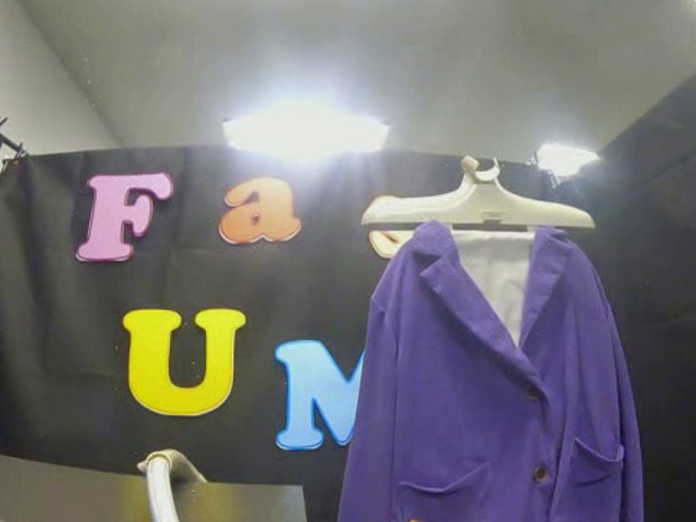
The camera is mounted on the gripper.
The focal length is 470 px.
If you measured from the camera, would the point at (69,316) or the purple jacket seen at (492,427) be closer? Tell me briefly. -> That would be the purple jacket seen at (492,427).
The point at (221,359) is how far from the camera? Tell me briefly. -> Maybe 43.3 in.
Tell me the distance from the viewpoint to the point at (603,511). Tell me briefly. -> Somewhere near 18.9 in.
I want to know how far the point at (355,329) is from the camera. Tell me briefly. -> Somewhere near 46.5 in.
